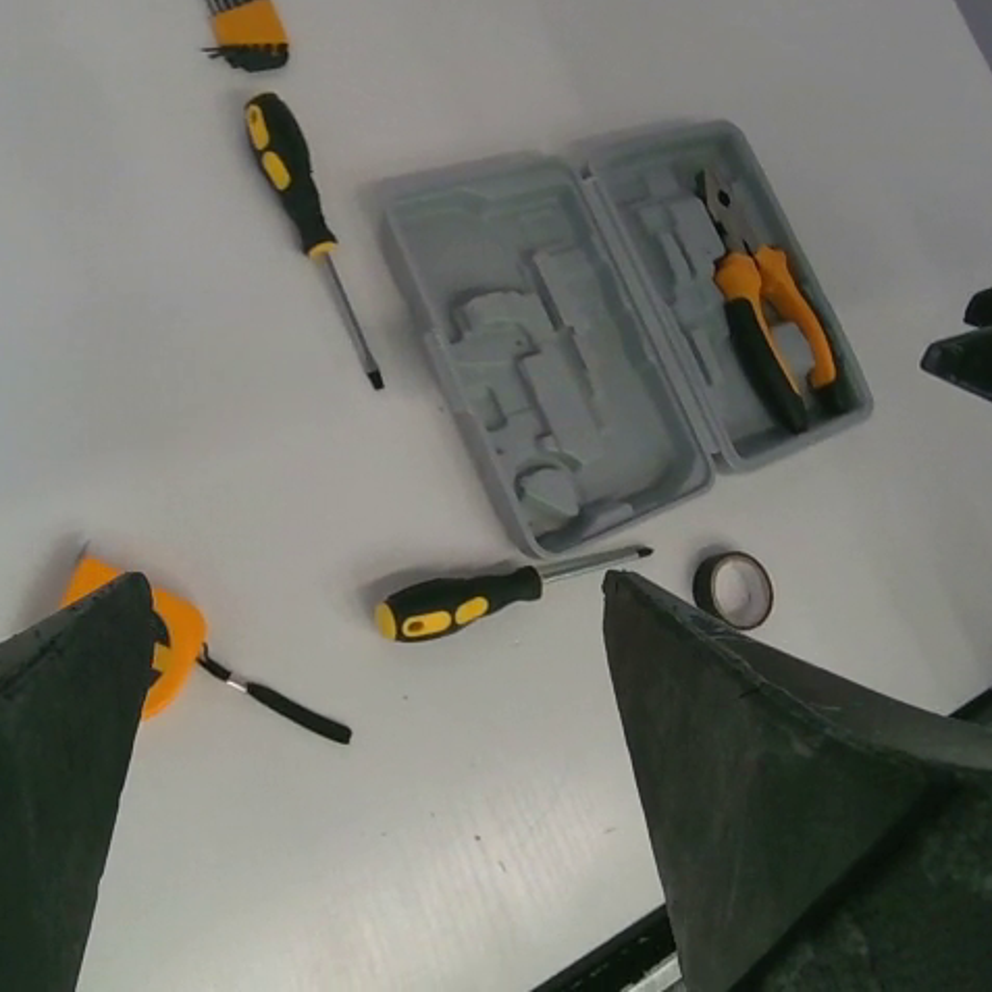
Which is the shorter reach from the fingertips, the orange-handled pliers located at (753, 275) or the grey tool case located at (556, 279)?
Answer:
grey tool case
